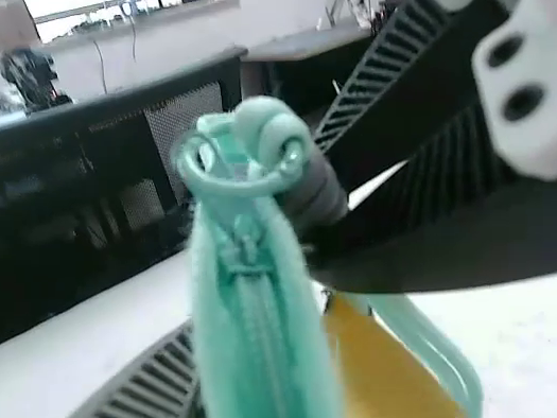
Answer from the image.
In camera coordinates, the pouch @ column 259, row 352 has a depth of 0.08m.
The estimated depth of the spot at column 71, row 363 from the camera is 0.40m.
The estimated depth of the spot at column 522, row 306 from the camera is 0.32m.
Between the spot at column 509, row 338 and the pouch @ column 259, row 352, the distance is 0.27m.
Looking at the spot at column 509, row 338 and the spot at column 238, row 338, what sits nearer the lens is the spot at column 238, row 338.
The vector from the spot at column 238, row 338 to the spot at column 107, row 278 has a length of 0.61m.
